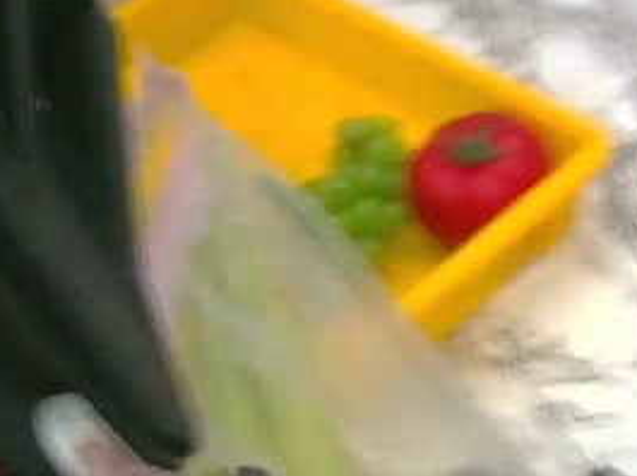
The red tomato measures 0.072m across.
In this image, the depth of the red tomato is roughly 0.496m.
